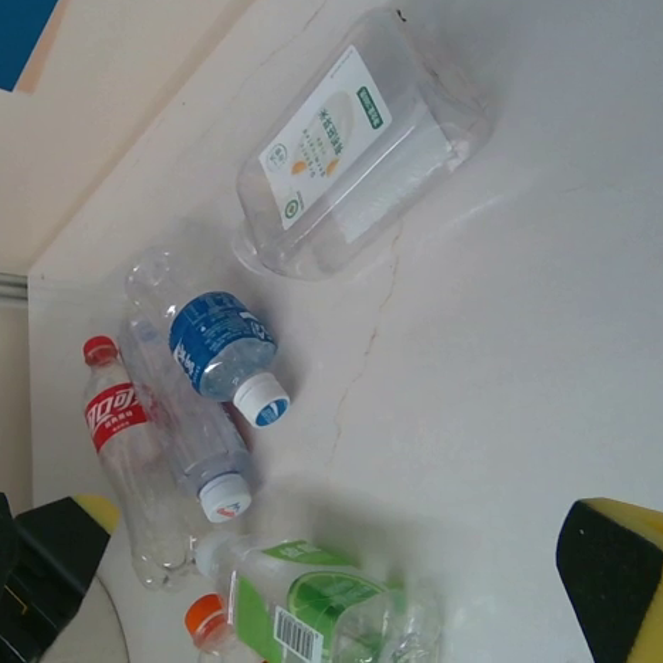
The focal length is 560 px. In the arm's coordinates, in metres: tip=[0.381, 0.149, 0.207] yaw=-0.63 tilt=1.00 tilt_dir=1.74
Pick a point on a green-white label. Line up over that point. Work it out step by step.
Green-white label: at (342, 115)
Where the gripper would land: (645, 462)
Offset right in the image ≈ -0.109 m
Offset up in the image ≈ 0.172 m
Image right, in the arm's axes = (cos(yaw), sin(yaw)) = (cos(-0.63), sin(-0.63)) = (0.808, -0.589)
Image up, in the arm's axes = (-sin(yaw), cos(yaw)) = (0.589, 0.808)
Move = offset right · image right + offset up · image up = -0.109 · (0.808, -0.589) + 0.172 · (0.589, 0.808) = (0.013, 0.203) m
Goal = tip + move = (0.381, 0.149) + (0.013, 0.203) = (0.394, 0.352) m
Length of the move = √(0.013² + 0.203²) = 0.203 m
Already lined up (within 0.02 m)? 0.203 ≥ 0.02, so no
